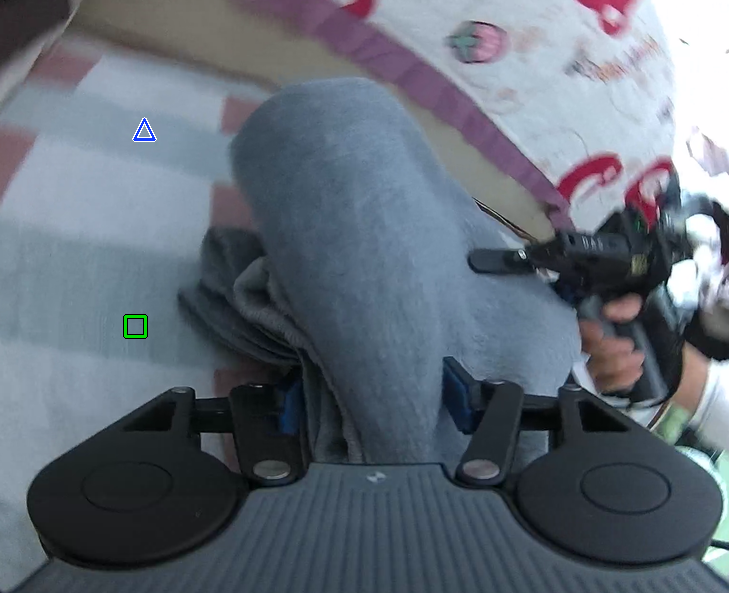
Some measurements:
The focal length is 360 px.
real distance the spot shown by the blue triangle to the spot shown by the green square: 15.1 cm.
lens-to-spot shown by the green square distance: 14.2 cm.
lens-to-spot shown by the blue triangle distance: 19.9 cm.
